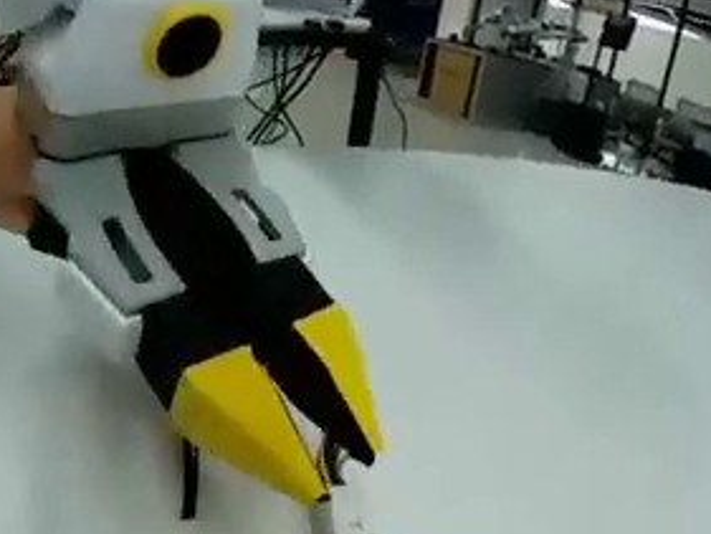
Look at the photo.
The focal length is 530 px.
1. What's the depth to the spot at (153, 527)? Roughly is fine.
That's 7 inches.
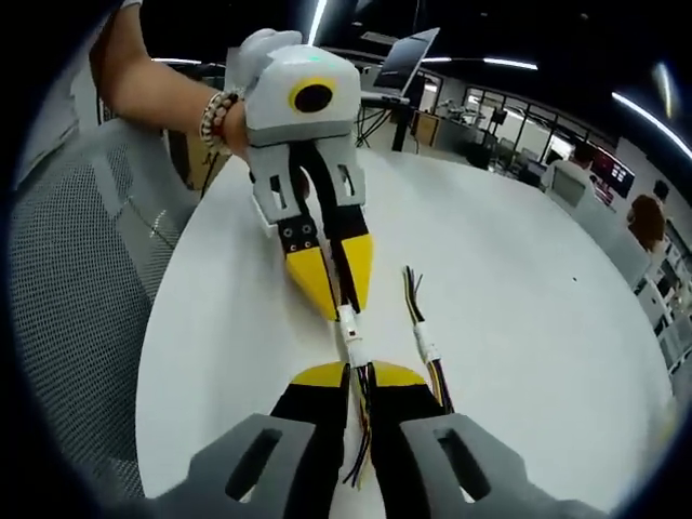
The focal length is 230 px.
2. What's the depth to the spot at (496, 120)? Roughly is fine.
That's 120 inches.
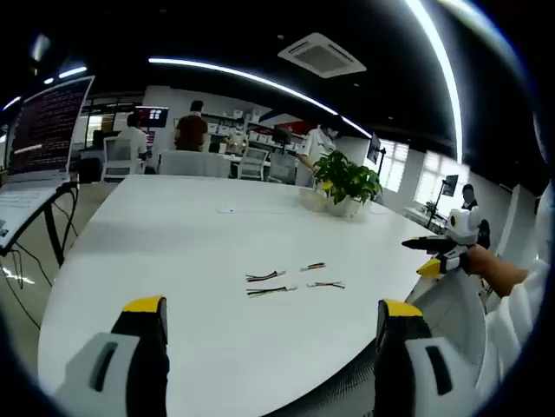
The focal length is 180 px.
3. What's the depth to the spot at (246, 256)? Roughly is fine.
That's 16 inches.
